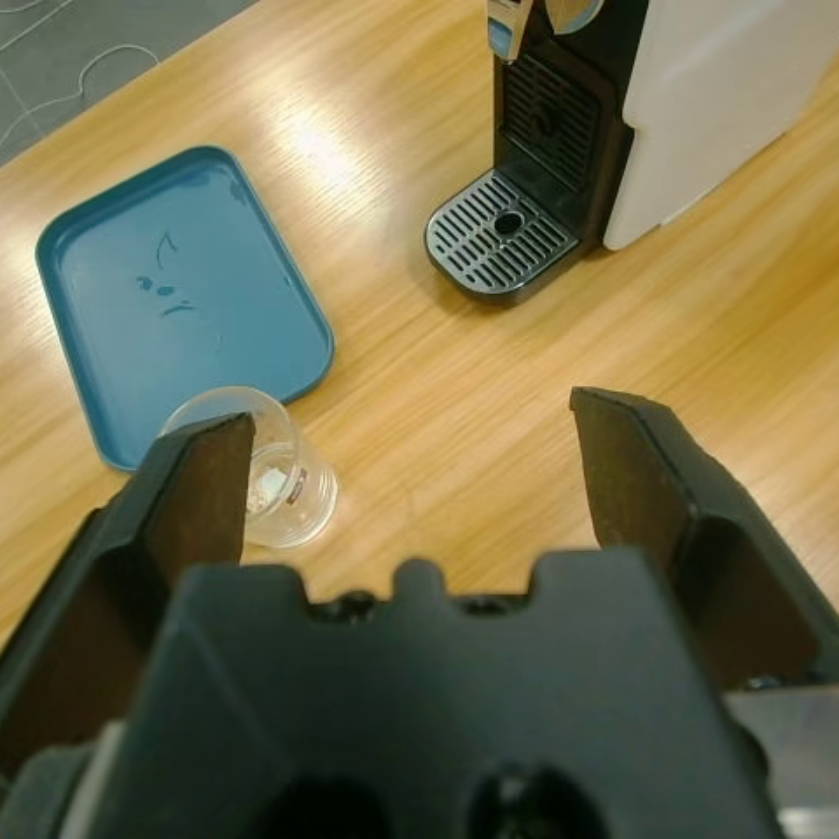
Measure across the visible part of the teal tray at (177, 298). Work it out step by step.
Physical size ≈ 17.3 cm
Edges: (65, 351), (289, 253)
Apparent size = √((289 - 65)² + (351 - 253)²) = 244 px
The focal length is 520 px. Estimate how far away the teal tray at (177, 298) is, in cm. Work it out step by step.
Depth = focal length × physical size / apparent size = 520 × 17.3 / 244 = 36.9 cm
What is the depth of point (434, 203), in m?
0.377
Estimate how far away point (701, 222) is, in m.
0.346
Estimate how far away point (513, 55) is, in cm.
22.4
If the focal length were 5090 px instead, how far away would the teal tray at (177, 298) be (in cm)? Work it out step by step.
Depth = focal length × physical size / apparent size = 5090 × 17.3 / 244 = 360.9 cm
